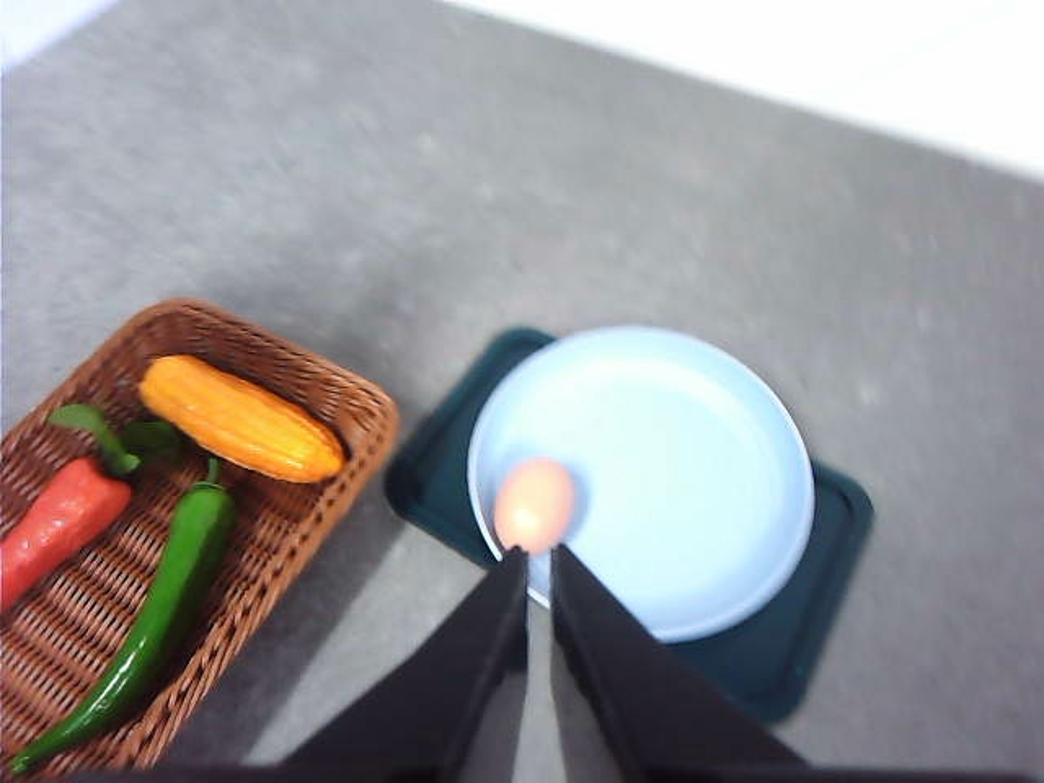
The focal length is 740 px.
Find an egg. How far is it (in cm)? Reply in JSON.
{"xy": [534, 498], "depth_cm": 41.0}
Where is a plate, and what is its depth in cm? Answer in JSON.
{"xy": [682, 452], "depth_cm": 46.4}
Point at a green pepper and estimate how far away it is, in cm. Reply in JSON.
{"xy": [204, 514], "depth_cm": 40.9}
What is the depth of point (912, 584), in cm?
42.6
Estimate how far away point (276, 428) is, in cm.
43.1
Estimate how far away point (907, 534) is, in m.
0.443
